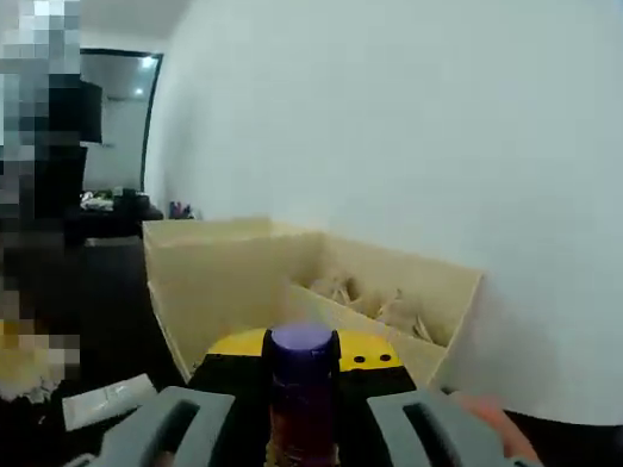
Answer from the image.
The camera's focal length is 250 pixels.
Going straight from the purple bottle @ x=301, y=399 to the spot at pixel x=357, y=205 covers 0.242m.
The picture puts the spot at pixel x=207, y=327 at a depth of 0.244m.
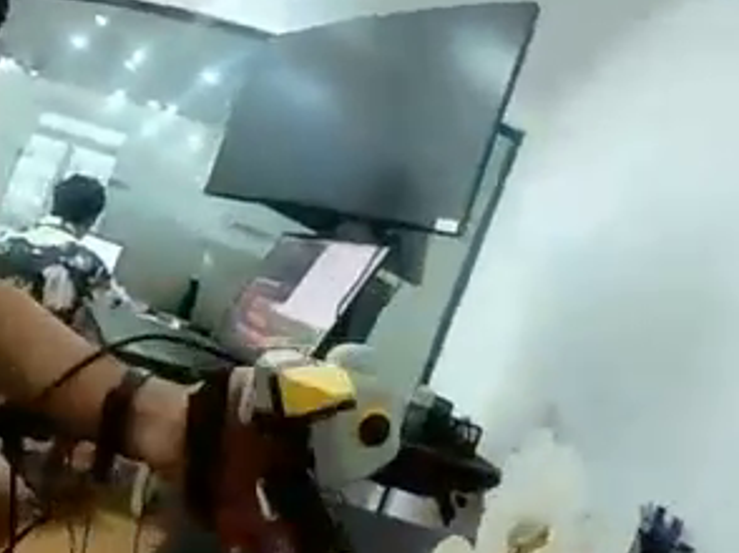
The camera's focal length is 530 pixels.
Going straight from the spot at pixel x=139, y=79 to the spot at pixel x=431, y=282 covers 1.966m.
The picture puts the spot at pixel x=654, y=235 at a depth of 1.126m.
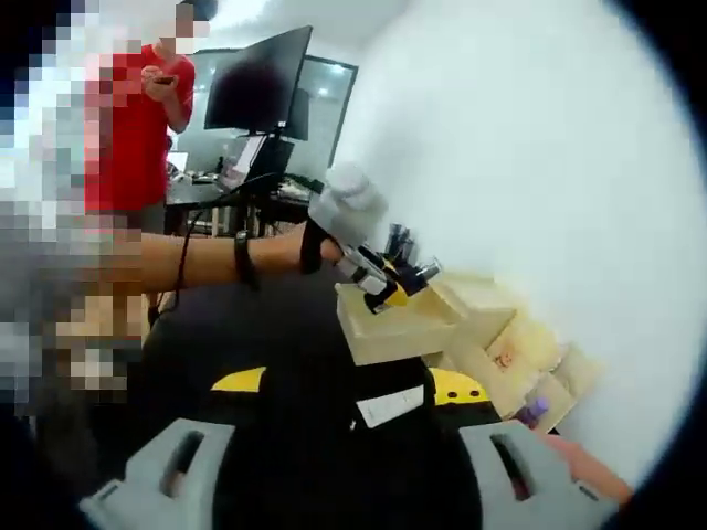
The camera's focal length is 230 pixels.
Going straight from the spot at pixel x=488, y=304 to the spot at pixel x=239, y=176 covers 0.790m.
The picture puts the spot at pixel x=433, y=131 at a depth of 0.731m.
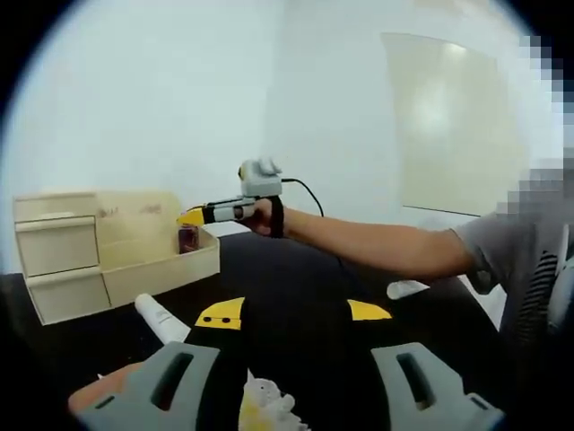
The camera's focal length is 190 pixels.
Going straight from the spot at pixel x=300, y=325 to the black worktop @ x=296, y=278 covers 0.137m.
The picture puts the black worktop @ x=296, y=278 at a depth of 0.335m.
